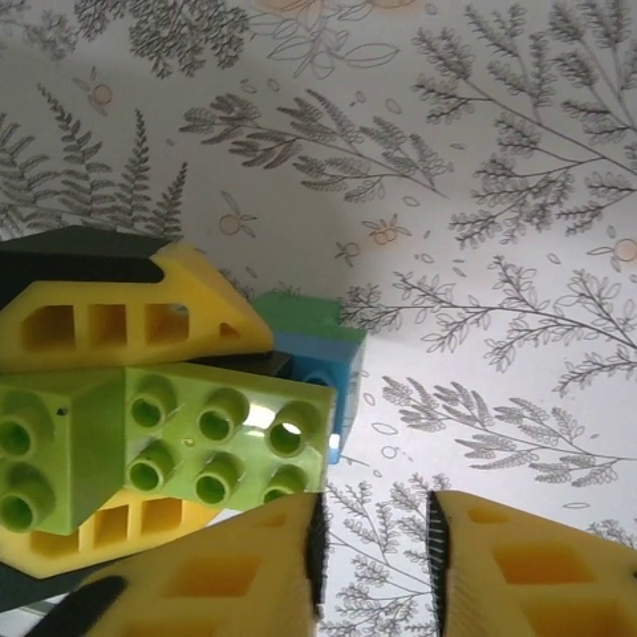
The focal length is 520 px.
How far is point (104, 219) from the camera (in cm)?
22.0
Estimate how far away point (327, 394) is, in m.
0.117
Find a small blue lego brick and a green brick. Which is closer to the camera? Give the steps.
Small blue lego brick: pixel (324, 361), depth: about 13.9 cm
Green brick: pixel (32, 441), depth: about 9.9 cm
Comparison: 9.9 < 13.9
Answer: green brick
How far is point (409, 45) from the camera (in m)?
0.195
